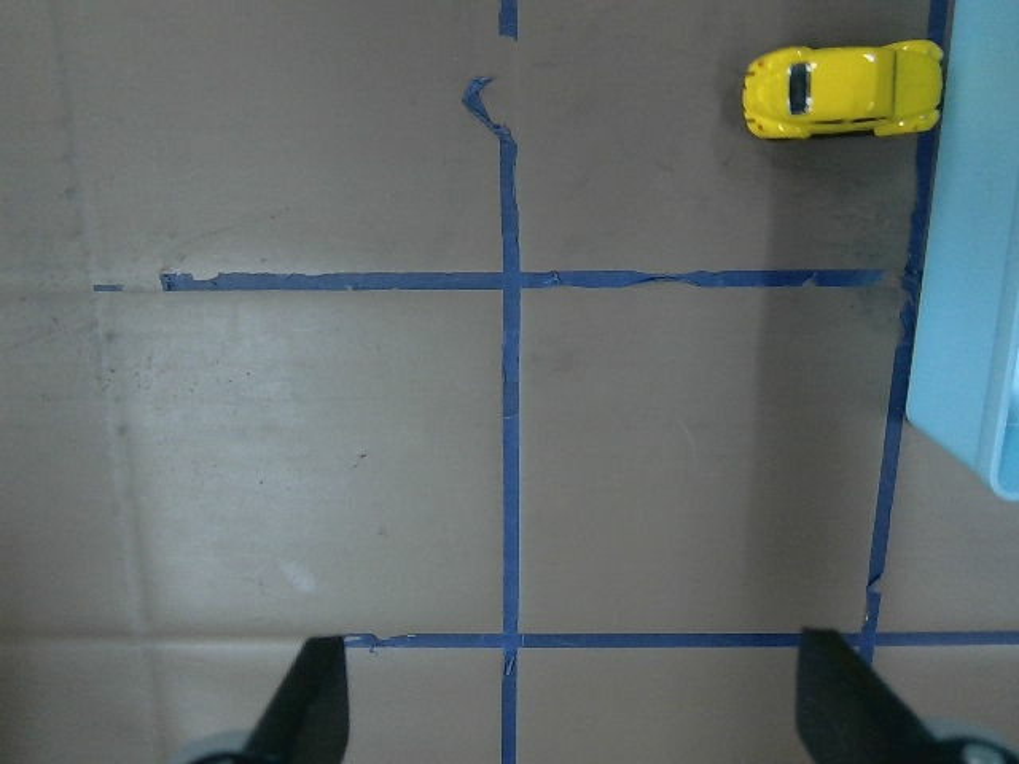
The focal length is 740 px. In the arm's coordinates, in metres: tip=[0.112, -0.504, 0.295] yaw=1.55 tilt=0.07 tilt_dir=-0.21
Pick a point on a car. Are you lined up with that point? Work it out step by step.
Car: at (801, 91)
Spot straight below the gripper: (540, 396)
Error right in the image ≈ 0.137 m
Error up in the image ≈ 0.169 m
Image right, in the arm's axes = (cos(yaw), sin(yaw)) = (cos(1.55), sin(1.55)) = (0.021, 1.000)
Image up, in the arm's axes = (-sin(yaw), cos(yaw)) = (-1.000, 0.021)
Move = error right · image right + error up · image up = 0.137 · (0.021, 1.000) + 0.169 · (-1.000, 0.021) = (-0.166, 0.141) m
Target = tip + move = (0.112, -0.504) + (-0.166, 0.141) = (-0.054, -0.363) m
Length of the move = √((-0.166)² + 0.141²) = 0.218 m
Lined up (within 0.02 m)? 0.218 ≥ 0.02, so no
